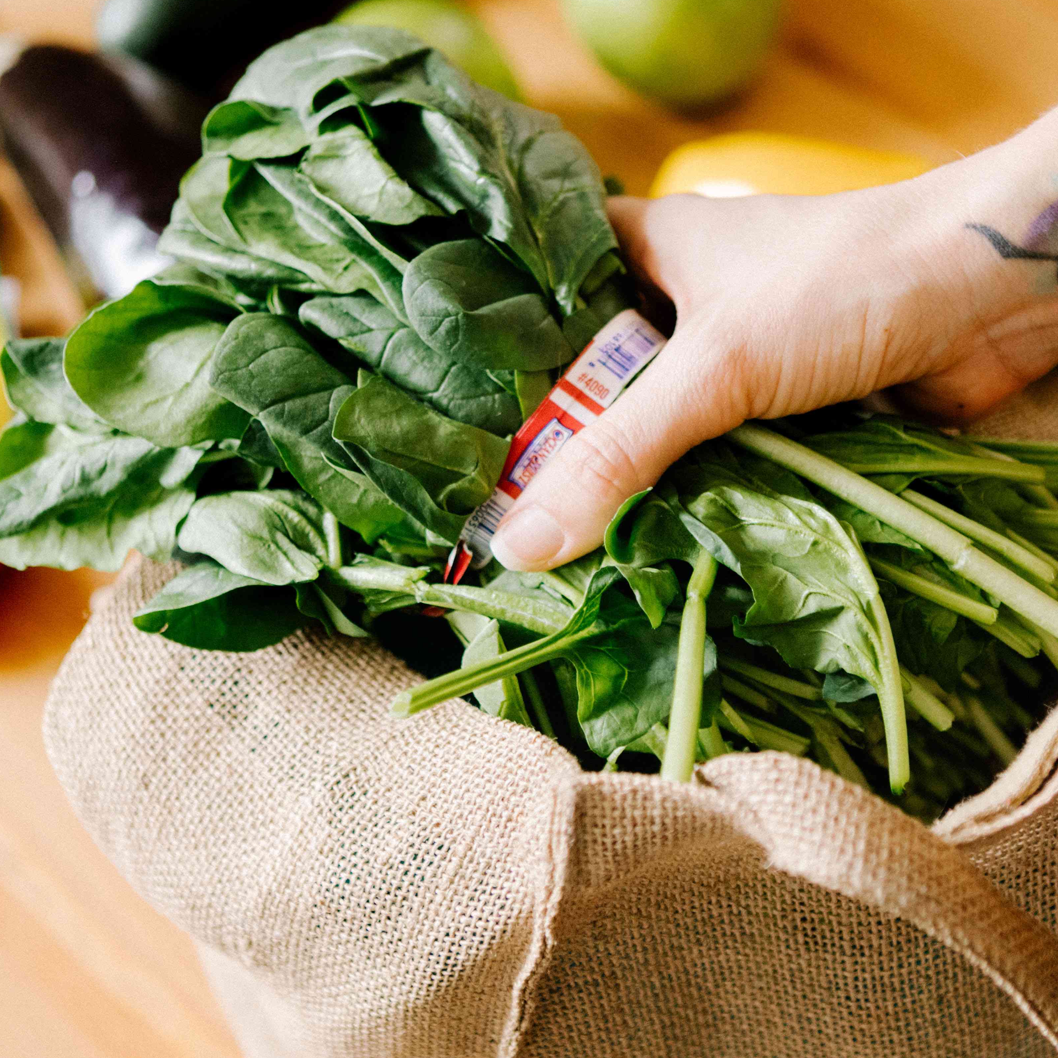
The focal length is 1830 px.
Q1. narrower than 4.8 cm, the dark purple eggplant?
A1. no

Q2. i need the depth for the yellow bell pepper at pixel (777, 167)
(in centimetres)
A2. 54.7 cm from the camera.

